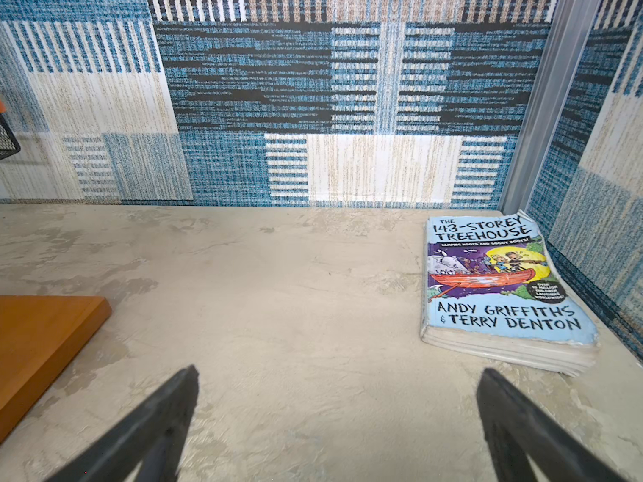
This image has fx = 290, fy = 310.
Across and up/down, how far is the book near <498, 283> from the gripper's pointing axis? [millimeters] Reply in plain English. It's 160 millimeters right and 87 millimeters down in the gripper's frame.
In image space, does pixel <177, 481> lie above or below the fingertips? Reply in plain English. Pixel <177, 481> appears below the fingertips in the image.
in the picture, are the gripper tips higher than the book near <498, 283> No.
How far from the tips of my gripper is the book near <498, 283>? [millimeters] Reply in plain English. It measures 250 millimeters.
